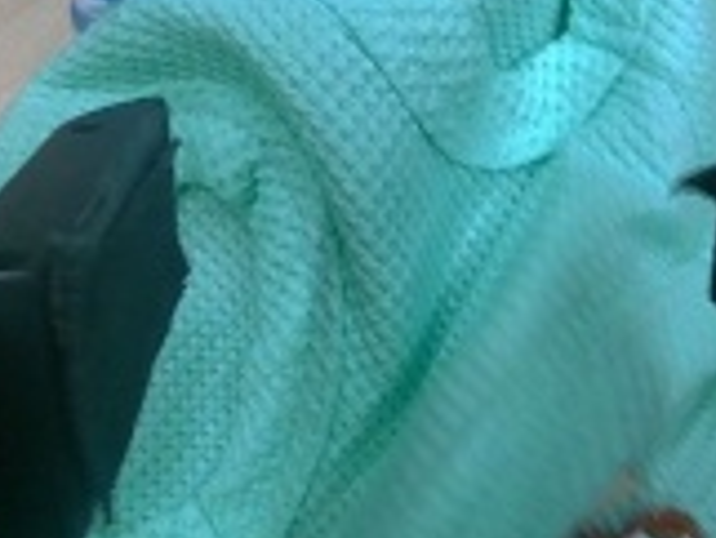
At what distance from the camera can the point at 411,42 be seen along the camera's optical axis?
5.16 inches

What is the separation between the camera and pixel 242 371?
0.143 metres

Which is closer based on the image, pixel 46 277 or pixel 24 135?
pixel 46 277

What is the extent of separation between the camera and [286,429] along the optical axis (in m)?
0.139

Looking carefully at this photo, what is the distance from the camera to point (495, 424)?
0.118m

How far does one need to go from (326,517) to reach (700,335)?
5.7 cm

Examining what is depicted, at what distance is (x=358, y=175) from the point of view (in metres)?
0.131

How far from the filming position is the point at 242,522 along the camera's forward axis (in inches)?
5.58

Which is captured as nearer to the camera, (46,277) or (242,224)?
(46,277)

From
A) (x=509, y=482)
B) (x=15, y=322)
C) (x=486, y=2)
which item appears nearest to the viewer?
(x=15, y=322)

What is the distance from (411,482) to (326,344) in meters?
0.024

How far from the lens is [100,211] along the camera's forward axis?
0.276 feet

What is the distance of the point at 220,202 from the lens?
145mm

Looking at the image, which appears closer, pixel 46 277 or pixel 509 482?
pixel 46 277

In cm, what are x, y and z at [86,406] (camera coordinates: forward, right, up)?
(8.0, -2.2, -1.1)

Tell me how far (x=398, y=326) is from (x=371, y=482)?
0.021 m

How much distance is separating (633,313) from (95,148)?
7.1 centimetres

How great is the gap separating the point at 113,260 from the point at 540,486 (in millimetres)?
59

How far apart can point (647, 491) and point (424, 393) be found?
31mm

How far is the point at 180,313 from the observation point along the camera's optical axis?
0.147 meters

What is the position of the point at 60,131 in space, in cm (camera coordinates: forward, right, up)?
(10.0, -3.1, 1.4)

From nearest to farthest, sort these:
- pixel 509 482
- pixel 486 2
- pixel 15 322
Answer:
pixel 15 322 < pixel 509 482 < pixel 486 2

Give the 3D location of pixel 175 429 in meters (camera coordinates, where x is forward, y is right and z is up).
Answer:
(0.145, -0.027, -0.023)
